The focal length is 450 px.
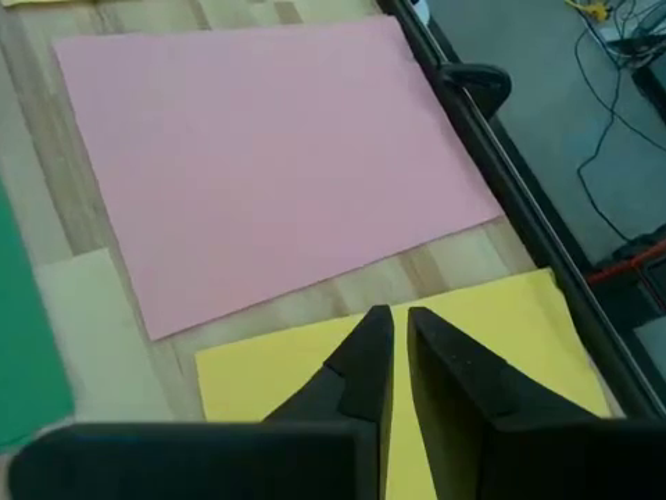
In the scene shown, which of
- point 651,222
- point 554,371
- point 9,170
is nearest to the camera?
point 9,170

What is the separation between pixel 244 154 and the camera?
0.347 meters

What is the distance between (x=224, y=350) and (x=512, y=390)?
245mm

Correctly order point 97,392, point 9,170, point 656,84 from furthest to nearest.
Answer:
point 656,84
point 9,170
point 97,392

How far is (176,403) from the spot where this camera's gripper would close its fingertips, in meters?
0.205

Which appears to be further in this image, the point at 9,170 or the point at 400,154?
the point at 400,154

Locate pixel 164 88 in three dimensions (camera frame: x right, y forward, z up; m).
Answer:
(-0.127, 0.349, 0.122)

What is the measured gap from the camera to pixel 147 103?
339mm

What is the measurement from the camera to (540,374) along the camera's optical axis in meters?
0.349

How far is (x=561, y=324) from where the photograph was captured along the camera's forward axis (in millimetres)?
374

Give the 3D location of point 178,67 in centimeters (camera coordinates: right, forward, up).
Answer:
(-12.0, 36.0, 14.2)

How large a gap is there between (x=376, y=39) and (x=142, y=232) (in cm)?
29.5

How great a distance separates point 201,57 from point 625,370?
432 mm

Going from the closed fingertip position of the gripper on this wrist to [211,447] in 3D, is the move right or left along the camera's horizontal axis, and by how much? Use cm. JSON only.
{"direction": "left", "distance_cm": 2.7}

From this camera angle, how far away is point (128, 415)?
258mm

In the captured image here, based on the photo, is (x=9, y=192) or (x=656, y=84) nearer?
(x=9, y=192)

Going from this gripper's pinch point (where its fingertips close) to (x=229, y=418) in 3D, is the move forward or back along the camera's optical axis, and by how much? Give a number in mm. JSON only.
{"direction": "forward", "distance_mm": 165}

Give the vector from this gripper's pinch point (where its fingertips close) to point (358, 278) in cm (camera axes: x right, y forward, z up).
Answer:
(0.2, 22.8, -0.2)

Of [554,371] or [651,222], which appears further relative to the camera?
[651,222]

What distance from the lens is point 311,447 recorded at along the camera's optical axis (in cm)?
3.5

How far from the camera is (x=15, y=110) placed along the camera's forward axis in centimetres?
30.8

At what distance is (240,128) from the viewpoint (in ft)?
1.166

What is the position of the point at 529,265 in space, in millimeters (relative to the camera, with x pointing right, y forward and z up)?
(176, 393, -14)

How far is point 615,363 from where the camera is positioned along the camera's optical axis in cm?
36.1

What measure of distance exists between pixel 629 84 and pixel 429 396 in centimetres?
277.5

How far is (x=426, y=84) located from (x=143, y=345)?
1.127 feet

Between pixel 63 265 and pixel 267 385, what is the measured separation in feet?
0.465
